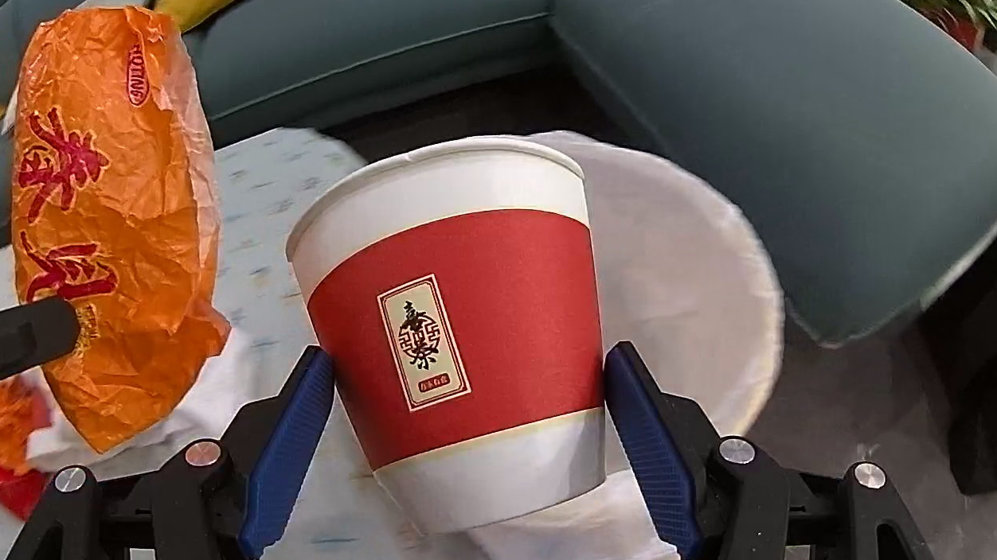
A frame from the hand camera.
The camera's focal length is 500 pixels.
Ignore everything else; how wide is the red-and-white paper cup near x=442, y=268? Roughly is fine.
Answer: 7 centimeters.
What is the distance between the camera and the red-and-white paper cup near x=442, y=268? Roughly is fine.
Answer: 11 centimeters.
